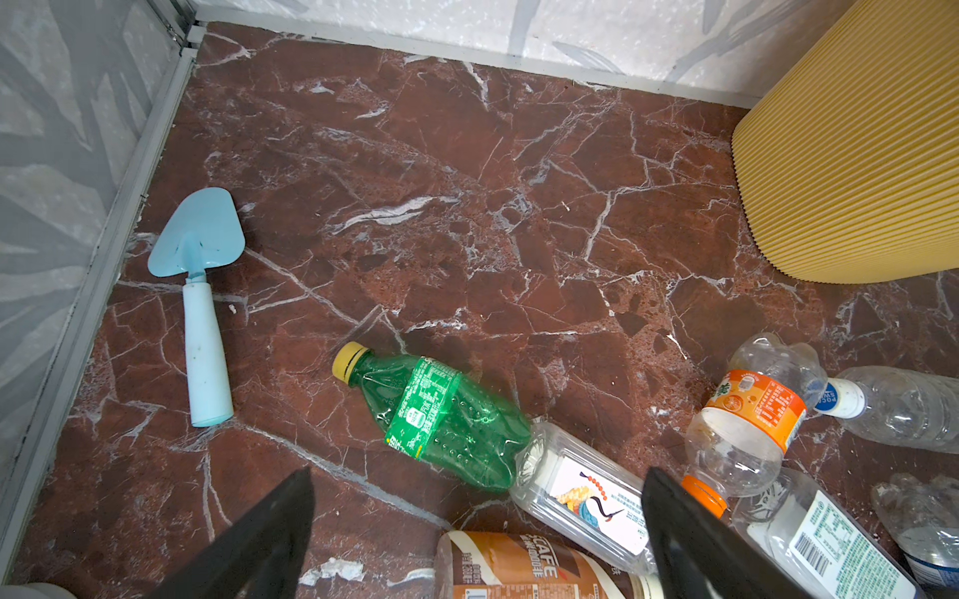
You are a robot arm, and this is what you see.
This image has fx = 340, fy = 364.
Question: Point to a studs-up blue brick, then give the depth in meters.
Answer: can't see any studs-up blue brick

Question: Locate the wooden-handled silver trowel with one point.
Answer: no wooden-handled silver trowel in this image

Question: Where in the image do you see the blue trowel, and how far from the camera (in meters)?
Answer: [200, 290], 0.265 m

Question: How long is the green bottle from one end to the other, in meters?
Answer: roughly 0.152 m

